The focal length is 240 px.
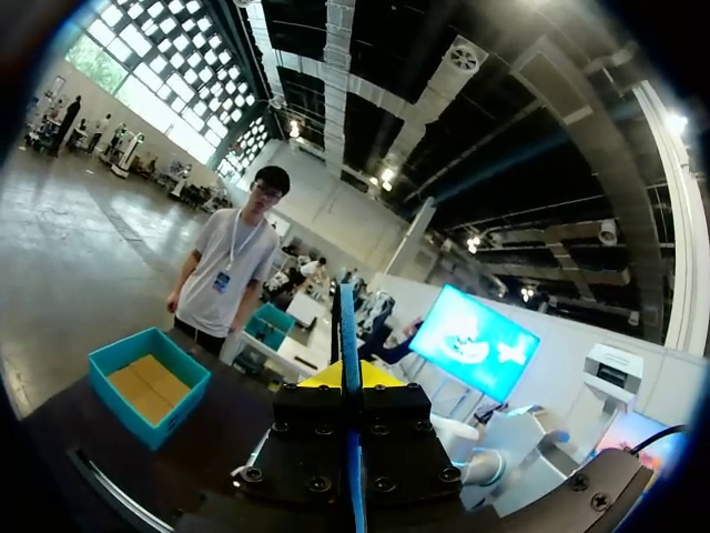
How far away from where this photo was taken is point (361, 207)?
770.3 centimetres

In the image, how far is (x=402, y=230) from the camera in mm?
7620

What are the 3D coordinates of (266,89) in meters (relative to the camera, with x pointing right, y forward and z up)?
(-2.745, 5.402, 5.794)

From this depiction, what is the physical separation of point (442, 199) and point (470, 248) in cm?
206.5

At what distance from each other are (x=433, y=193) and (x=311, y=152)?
4547 mm

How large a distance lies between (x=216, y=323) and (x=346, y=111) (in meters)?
5.555

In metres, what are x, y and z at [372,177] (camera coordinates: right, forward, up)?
(0.627, 7.335, 3.144)

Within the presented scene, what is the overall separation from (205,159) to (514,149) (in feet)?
28.137

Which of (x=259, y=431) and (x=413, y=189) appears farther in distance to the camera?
(x=413, y=189)

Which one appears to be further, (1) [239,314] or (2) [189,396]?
(1) [239,314]

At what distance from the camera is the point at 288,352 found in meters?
1.638

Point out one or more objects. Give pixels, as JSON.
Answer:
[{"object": "thin blue strip", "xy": [346, 328]}]

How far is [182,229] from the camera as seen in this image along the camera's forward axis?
183.68 inches

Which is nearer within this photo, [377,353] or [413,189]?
[377,353]

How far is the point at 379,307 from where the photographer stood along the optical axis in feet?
13.758

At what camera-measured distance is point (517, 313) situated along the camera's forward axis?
2.981 meters

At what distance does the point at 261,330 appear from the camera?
4.974ft

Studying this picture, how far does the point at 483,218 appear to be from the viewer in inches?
199.96
